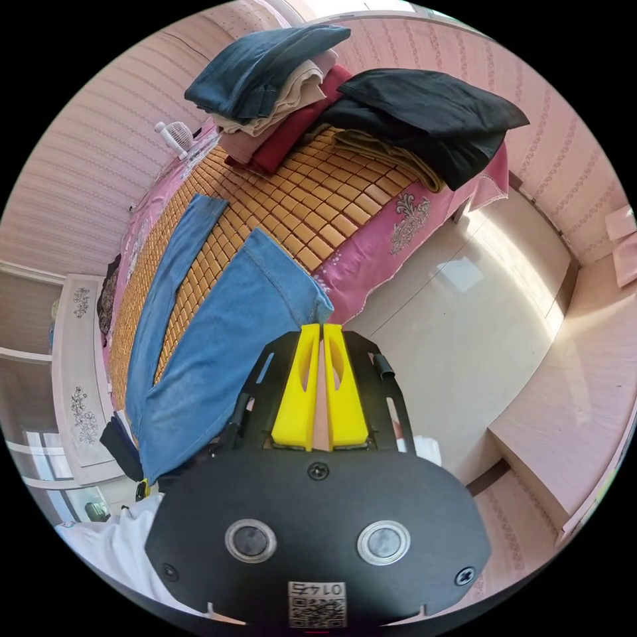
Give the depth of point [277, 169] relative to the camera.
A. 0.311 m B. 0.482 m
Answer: A
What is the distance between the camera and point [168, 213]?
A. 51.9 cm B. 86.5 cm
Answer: A
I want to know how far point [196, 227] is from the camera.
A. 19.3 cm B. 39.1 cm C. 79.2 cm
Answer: B
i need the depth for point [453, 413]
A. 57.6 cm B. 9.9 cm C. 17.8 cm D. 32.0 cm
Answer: A
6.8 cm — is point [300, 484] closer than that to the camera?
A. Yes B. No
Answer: A
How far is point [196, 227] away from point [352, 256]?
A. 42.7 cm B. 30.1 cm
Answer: A
